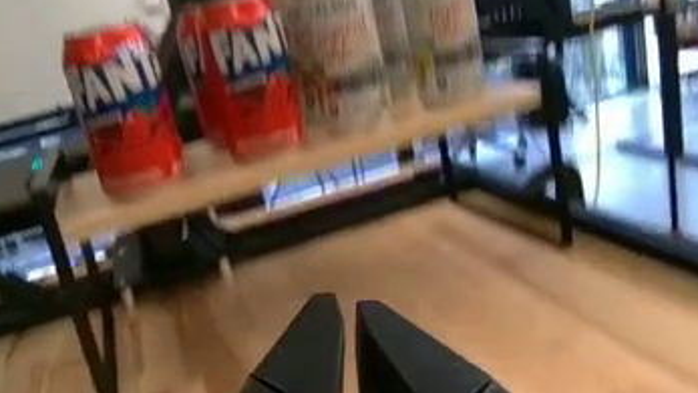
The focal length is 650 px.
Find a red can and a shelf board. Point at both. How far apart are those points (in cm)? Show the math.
Red can: at (111, 59), depth ≈ 44.4 cm
Shelf board: at (218, 180), depth ≈ 48.0 cm
Offset in the image plane ≈ 10.6 cm
Depth offset = 48.0 − 44.4 = 3.6 cm
Distance = √(offset in the image plane² + depth offset²) = √(10.6² + 3.6²) = 11.2 cm
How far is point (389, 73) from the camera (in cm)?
61.6
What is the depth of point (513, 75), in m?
0.586
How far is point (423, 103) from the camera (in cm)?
55.6
